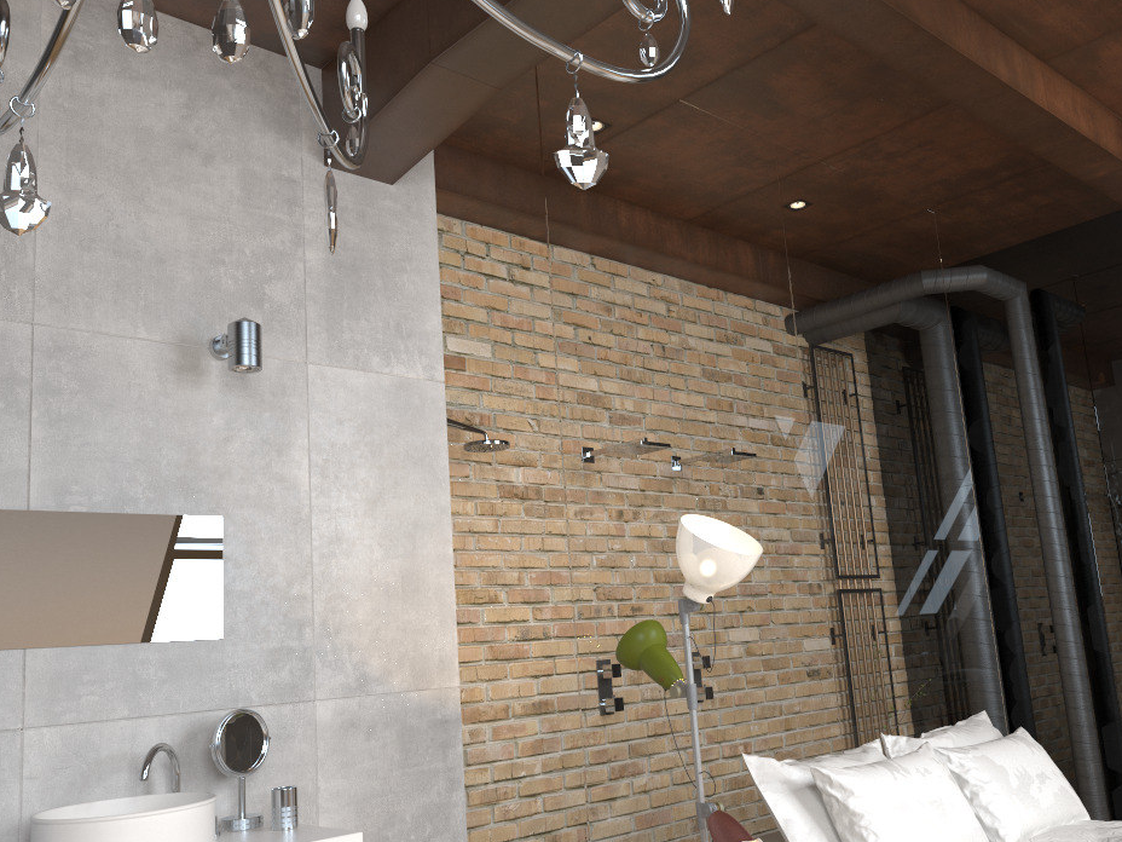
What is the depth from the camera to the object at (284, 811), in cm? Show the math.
Edges: (284, 786), (284, 830)
Actual span across the view ~ 12.6 cm
Apparent span = 830 - 786 = 44 px
Focal length ~ 1070 px
Depth = focal length * actual span / apparent span = 1070 * 12.6 / 44 = 306.4 cm
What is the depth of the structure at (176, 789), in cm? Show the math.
Edges: (143, 764), (219, 818)
Actual span across the view ~ 25.9 cm
Apparent span = sqrt((219 - 143)**2 + (818 - 764)**2) = 93 px
Depth = focal length * actual span / apparent span = 1070 * 25.9 / 93 = 298.0 cm
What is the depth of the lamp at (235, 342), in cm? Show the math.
Edges: (239, 319), (239, 372)
Actual span across the view ~ 16.6 cm
Apparent span = 372 - 319 = 53 px
Depth = focal length * actual span / apparent span = 1070 * 16.6 / 53 = 335.1 cm
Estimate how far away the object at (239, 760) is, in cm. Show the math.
Edges: (239, 708), (239, 831)
Actual span across the view ~ 36.0 cm
Apparent span = 831 - 708 = 123 px
Depth = focal length * actual span / apparent span = 1070 * 36.0 / 123 = 313.2 cm
